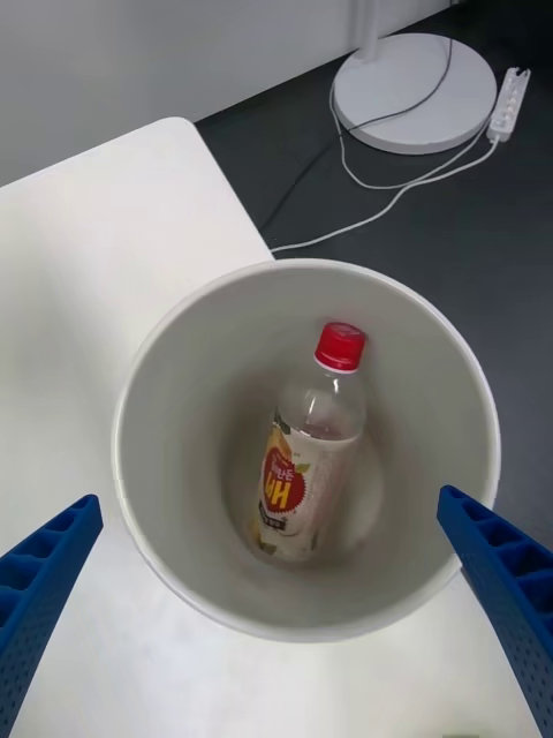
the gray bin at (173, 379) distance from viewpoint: 29.9 cm
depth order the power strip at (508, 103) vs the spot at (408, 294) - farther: The power strip at (508, 103)
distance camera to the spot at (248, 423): 43.0 cm
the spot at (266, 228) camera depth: 152.1 cm
